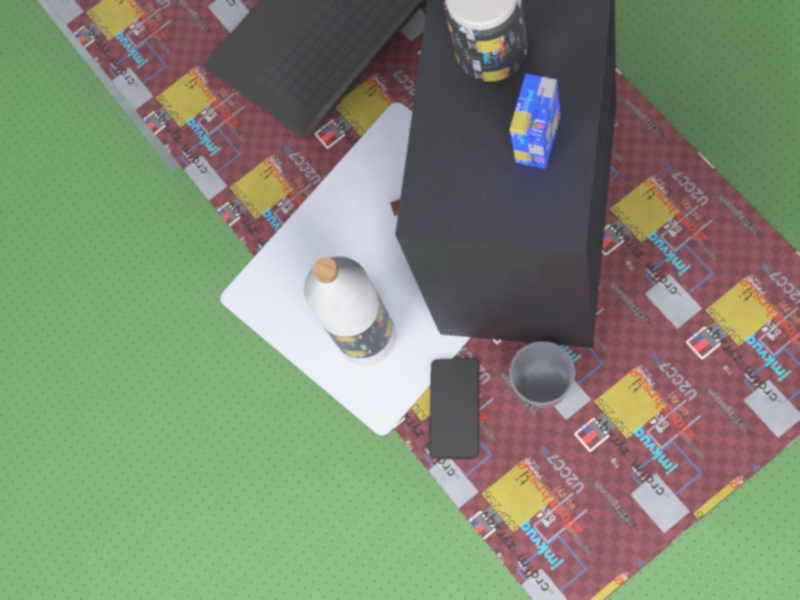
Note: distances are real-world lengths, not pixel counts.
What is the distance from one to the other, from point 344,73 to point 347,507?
98.1 centimetres

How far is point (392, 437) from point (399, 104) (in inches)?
34.60

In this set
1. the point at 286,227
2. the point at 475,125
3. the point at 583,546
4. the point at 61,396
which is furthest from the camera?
the point at 61,396

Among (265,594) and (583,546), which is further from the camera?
(265,594)

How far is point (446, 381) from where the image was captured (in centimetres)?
203.4

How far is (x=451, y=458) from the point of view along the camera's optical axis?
2.001m

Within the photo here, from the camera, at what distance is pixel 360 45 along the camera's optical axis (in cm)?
221.3

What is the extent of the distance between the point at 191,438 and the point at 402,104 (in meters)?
1.027

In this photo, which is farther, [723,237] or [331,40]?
[331,40]

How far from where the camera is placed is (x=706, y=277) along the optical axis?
2.032 m

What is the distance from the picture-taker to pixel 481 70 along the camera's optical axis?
5.543 ft

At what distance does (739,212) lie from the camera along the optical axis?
6.737 ft

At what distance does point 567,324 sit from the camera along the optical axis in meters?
1.927

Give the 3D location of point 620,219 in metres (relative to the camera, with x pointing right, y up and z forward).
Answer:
(0.322, 0.118, 2.077)

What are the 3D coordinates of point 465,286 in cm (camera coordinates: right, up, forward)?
(8.4, 1.7, 182.3)

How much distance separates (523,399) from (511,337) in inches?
4.75

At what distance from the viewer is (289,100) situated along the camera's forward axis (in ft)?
7.227
